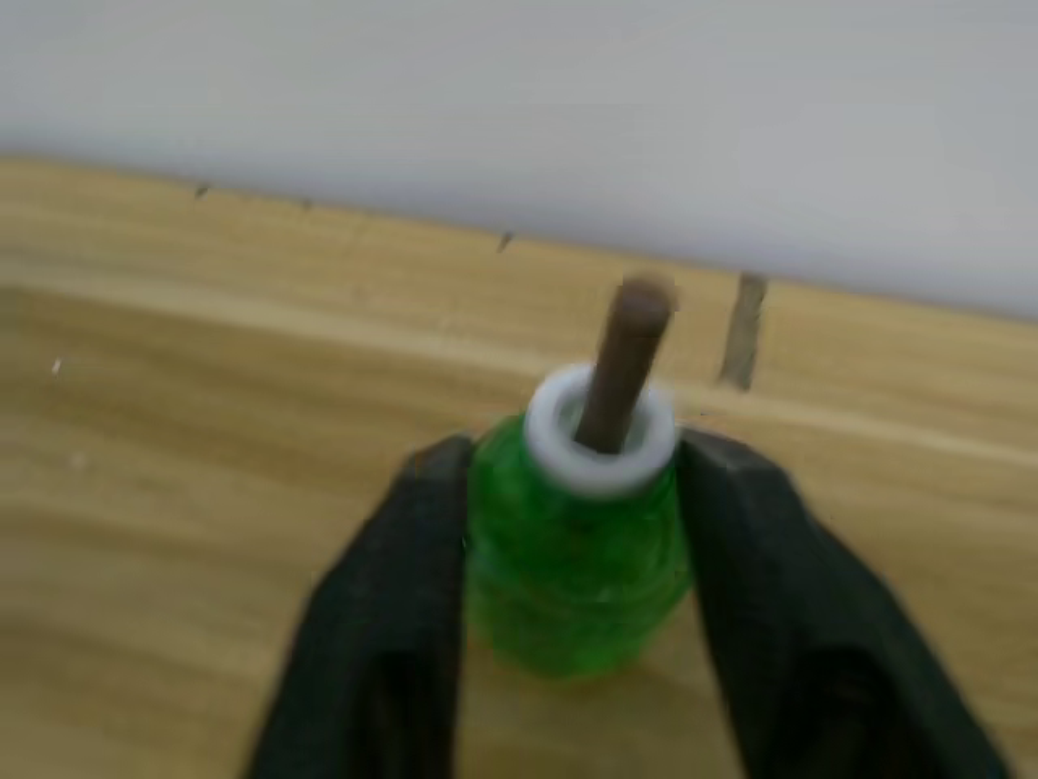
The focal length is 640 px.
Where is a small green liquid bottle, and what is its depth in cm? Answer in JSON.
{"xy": [578, 555], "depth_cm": 9.3}
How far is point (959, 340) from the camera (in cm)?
17.6
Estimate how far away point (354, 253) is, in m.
0.191
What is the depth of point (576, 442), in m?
0.089
